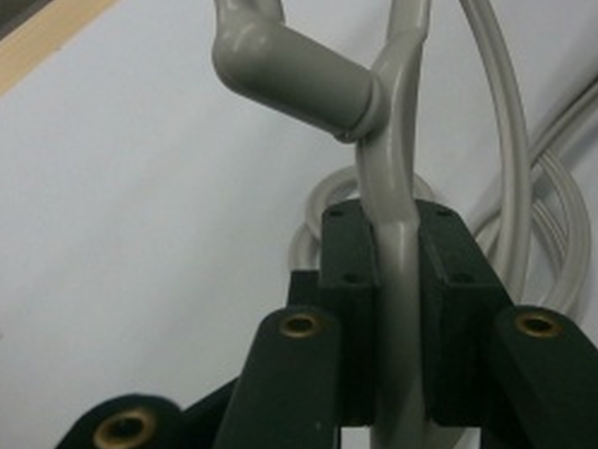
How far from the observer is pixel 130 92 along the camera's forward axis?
364 millimetres

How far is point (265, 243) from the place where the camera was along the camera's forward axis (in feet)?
0.91

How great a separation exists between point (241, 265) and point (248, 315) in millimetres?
29

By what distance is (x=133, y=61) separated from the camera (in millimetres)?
381

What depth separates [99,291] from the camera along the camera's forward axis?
0.942ft

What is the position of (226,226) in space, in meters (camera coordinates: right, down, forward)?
(-0.039, 0.001, 0.289)

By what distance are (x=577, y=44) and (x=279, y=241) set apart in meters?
0.21

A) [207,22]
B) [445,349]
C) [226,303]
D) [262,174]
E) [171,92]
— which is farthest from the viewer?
[207,22]

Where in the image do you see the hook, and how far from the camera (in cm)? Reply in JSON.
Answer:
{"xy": [255, 37], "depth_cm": 7.2}

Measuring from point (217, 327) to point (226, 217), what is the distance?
0.06 metres

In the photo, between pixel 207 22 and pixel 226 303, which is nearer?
pixel 226 303

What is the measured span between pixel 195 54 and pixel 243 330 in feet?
0.69

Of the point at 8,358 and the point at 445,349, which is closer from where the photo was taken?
the point at 445,349

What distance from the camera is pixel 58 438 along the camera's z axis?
0.827 ft

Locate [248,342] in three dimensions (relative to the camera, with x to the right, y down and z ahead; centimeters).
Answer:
(-2.3, 5.6, 25.3)

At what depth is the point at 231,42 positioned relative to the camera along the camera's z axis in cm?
7.3

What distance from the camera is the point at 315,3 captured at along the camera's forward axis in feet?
1.21

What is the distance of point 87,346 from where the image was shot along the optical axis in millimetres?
272
